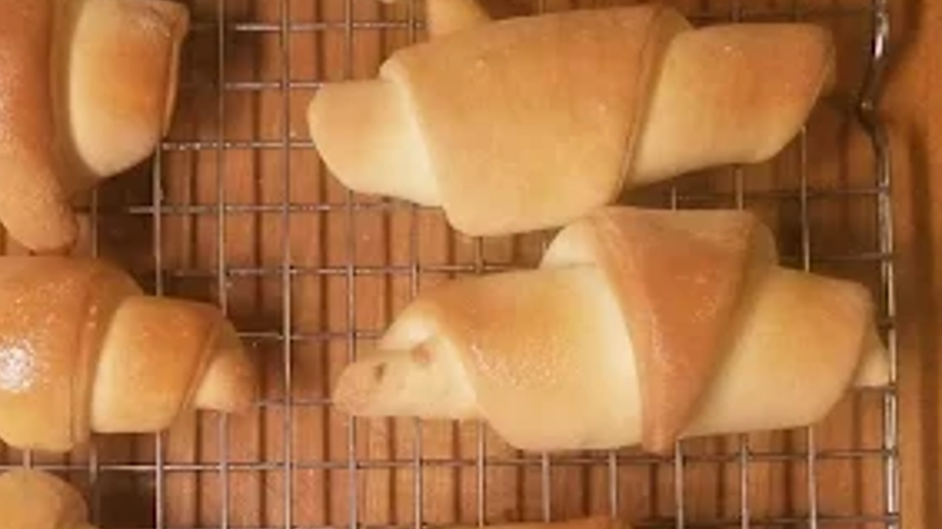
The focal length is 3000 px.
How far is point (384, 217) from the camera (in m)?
0.70
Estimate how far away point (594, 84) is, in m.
0.65
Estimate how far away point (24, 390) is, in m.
0.65
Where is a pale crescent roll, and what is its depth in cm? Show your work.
Position in the image: (627, 337)
Edges: (341, 377), (873, 317)
Apparent span = √((873 - 341)² + (377 - 317)²) = 535 px
Physical span ≈ 11.6 cm
Distance = focal length · physical span / apparent span = 3000 · 11.6 / 535 = 65.0 cm
